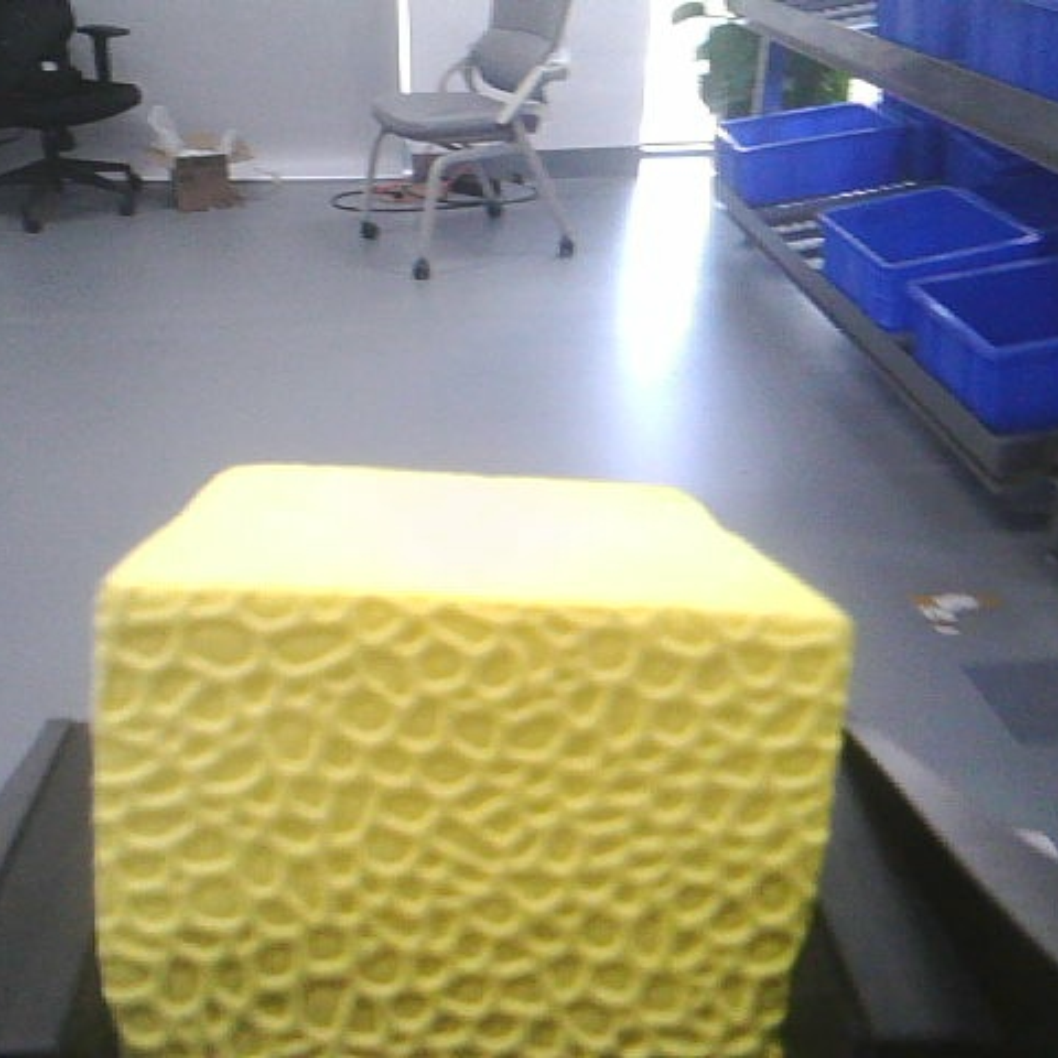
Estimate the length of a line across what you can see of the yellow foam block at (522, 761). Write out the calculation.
Actual span ≈ 5.3 cm
Edges: (93, 761), (838, 761)
Span in the image = 838 - 93 = 745 px
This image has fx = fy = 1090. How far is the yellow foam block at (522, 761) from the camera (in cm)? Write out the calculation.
Depth = focal length · actual span / span in the image = 1090 · 5.3 / 745 = 7.8 cm
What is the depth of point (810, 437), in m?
2.40
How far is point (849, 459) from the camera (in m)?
2.31
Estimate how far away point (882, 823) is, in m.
0.09
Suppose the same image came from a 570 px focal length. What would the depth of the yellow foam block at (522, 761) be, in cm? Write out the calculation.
Depth = focal length · actual span / span in the image = 570 · 5.3 / 745 = 4.1 cm
